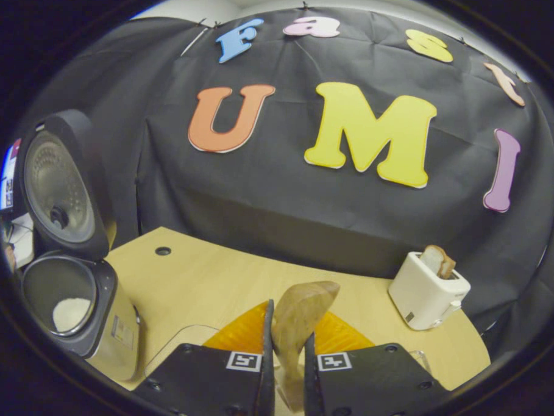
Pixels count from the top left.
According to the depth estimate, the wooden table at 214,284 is 451 mm from the camera.
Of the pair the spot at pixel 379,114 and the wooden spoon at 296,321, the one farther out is the spot at pixel 379,114.
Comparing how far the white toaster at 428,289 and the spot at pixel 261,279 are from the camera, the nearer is the white toaster at 428,289.
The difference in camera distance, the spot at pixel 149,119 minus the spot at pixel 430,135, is 358 mm.
